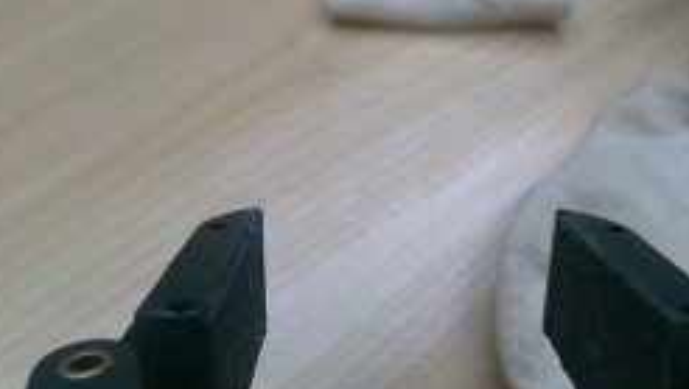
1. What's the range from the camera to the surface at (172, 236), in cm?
17.5 centimeters, roughly.
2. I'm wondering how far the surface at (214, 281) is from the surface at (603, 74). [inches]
I'd say 6.9 inches.
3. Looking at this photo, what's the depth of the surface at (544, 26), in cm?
It's roughly 22.2 centimeters from the lens.
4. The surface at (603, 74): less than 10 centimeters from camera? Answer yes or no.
No.
